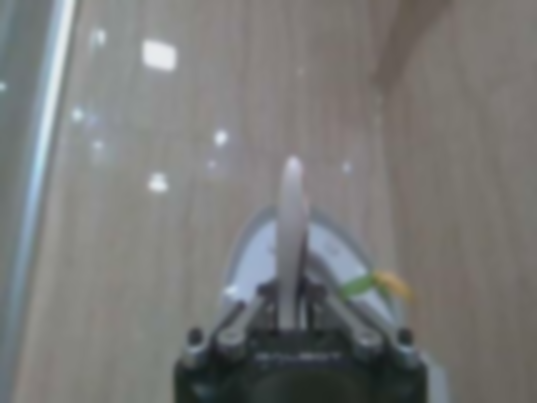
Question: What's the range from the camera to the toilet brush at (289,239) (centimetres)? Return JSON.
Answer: {"value_cm": 20.1}

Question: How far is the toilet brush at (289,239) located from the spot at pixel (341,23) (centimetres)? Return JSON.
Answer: {"value_cm": 129.1}

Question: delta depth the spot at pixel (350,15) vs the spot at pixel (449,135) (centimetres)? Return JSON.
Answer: {"value_cm": 42.6}

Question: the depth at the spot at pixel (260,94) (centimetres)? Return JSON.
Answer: {"value_cm": 110.0}

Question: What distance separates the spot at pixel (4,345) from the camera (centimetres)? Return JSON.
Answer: {"value_cm": 72.9}

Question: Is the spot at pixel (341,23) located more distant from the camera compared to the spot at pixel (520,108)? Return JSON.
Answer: {"value": true}

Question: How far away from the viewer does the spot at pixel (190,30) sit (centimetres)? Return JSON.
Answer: {"value_cm": 107.5}

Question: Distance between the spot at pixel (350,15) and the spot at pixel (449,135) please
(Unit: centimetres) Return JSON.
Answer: {"value_cm": 65.5}

